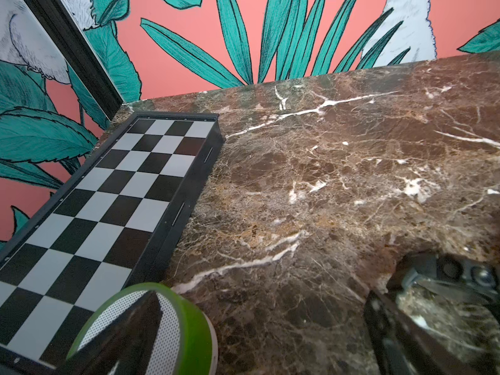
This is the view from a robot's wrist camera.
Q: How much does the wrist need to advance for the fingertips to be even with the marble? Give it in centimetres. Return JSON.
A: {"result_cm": 15.0}
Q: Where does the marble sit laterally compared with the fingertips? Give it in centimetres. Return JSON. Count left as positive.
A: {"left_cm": -11.9}
